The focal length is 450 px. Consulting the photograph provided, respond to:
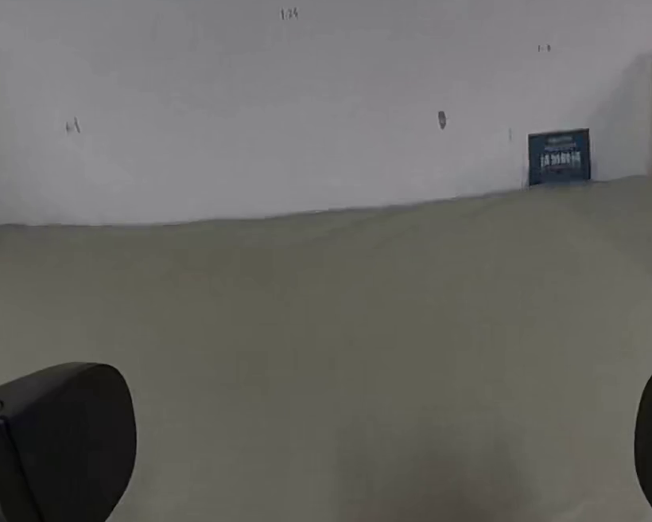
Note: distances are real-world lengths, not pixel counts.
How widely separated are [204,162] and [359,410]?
2.596ft

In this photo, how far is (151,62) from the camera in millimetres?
990

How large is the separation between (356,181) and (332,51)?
1.057ft

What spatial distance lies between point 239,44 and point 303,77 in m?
0.172

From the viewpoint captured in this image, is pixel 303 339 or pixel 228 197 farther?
pixel 228 197

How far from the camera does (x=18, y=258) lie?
999 mm

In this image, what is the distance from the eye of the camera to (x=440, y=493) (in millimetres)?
397

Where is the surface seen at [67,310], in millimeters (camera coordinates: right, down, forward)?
(-479, 115, 769)

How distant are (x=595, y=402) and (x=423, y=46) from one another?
0.831 metres

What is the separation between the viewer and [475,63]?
0.943 meters

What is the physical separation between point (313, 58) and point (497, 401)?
82.2 cm

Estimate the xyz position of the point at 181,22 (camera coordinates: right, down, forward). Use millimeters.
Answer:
(-362, -540, 938)

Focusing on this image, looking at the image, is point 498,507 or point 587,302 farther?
point 587,302

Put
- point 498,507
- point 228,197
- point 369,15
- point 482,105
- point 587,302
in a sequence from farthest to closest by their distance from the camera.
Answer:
point 228,197, point 482,105, point 369,15, point 587,302, point 498,507

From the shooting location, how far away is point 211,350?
64.5cm

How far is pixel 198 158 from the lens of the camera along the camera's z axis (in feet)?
3.589

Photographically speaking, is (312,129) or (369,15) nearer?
(369,15)

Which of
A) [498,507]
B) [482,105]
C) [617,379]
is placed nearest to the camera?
[498,507]

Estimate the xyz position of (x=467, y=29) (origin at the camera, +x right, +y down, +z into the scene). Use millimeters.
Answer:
(324, -527, 907)

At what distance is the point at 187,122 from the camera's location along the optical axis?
1054mm

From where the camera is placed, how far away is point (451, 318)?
63.2 cm

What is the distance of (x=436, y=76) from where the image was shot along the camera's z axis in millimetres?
966

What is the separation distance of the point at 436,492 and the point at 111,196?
1.098 m
